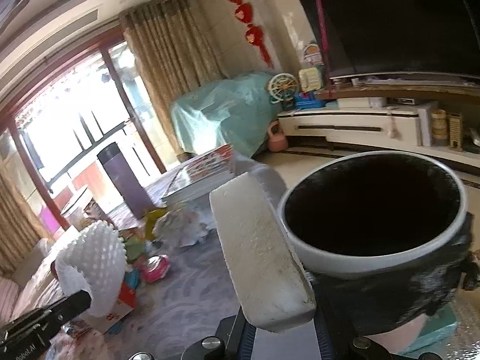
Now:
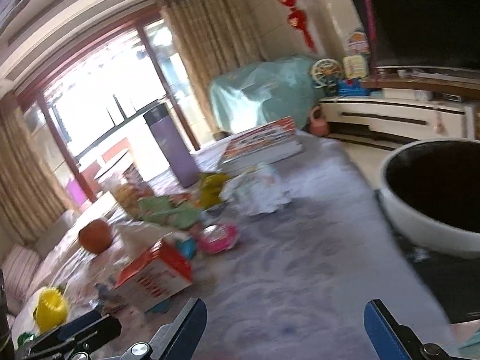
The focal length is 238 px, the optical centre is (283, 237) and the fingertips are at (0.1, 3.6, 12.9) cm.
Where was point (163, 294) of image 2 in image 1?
[114, 318]
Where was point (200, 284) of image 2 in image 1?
[143, 308]
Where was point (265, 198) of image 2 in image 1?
[187, 233]
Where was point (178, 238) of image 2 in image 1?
[124, 270]
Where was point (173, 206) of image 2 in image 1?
[123, 240]
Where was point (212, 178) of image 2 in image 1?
[152, 214]
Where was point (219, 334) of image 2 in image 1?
[152, 348]
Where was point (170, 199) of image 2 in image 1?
[120, 234]
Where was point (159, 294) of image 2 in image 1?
[112, 318]
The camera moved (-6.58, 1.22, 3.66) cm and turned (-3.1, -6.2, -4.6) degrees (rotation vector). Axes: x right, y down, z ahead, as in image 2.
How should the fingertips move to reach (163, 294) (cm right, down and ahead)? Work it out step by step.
Same point in image 1: (114, 318)
Lens distortion: too large to triangulate
Depth by eye ≈ 22.1 cm
Right of the camera ≈ -12.5 cm
Down from the camera ≈ 5.9 cm
Offset = (right, down, depth) - fingertips = (-12.5, 5.9, 22.1) - (0.1, 3.6, 12.9) = (-12.6, 2.3, 9.2) cm
Is that point where the fingertips would close? no
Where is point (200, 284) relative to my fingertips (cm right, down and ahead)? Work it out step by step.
Same point in image 1: (143, 308)
Lens distortion: too large to triangulate
Depth by eye ≈ 22.8 cm
Right of the camera ≈ -8.3 cm
Down from the camera ≈ 4.7 cm
Offset = (right, down, depth) - fingertips = (-8.3, 4.7, 22.8) - (0.1, 3.6, 12.9) = (-8.4, 1.1, 9.9) cm
Is that point where the fingertips would close? no
